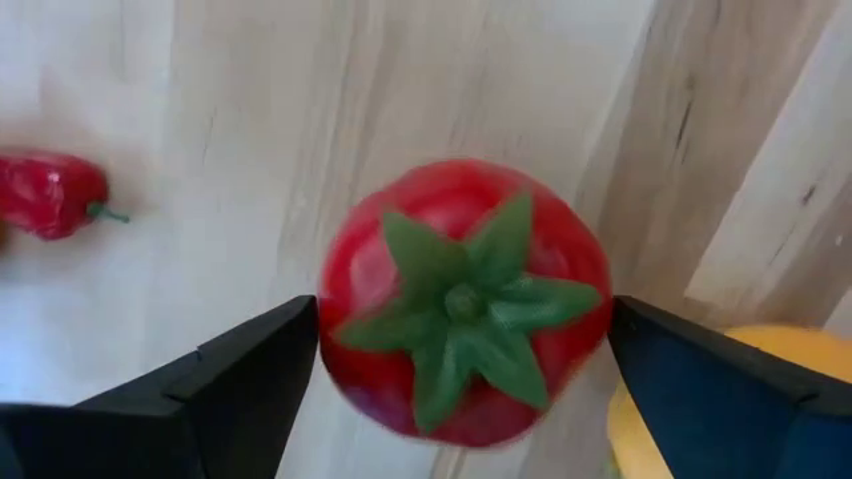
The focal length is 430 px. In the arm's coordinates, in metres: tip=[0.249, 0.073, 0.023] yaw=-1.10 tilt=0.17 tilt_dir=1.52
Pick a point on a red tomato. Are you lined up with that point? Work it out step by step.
Red tomato: pixel (463, 302)
Going straight down, the gripper lands at: (468, 318)
Error right in the image ≈ 0.000 m
Error up in the image ≈ 0.018 m
Image right, in the arm's axes = (cos(yaw), sin(yaw)) = (cos(-1.10), sin(-1.10)) = (0.454, -0.891)
Image up, in the arm's axes = (-sin(yaw), cos(yaw)) = (0.891, 0.454)
Move = error right × image right + error up × image up = 0.000 × (0.454, -0.891) + 0.018 × (0.891, 0.454) = (0.016, 0.008) m
Target = tip + move = (0.249, 0.073) + (0.016, 0.008) = (0.265, 0.081) m
Length of the move = √(0.016² + 0.008²) = 0.018 m
Lined up (within 0.02 m)? 0.018 < 0.02, so yes
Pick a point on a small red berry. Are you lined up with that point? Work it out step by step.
Small red berry: pixel (49, 193)
Going straight down, the gripper lands at: (468, 318)
Error right in the image ≈ -0.127 m
Error up in the image ≈ 0.029 m
Image right, in the arm's axes = (cos(yaw), sin(yaw)) = (cos(-1.10), sin(-1.10)) = (0.454, -0.891)
Image up, in the arm's axes = (-sin(yaw), cos(yaw)) = (0.891, 0.454)
Move = error right × image right + error up × image up = -0.127 × (0.454, -0.891) + 0.029 × (0.891, 0.454) = (-0.032, 0.126) m
Target = tip + move = (0.249, 0.073) + (-0.032, 0.126) = (0.217, 0.199) m
Length of the move = √((-0.032)² + 0.126²) = 0.130 m
Lined up (within 0.02 m)? 0.130 ≥ 0.02, so no
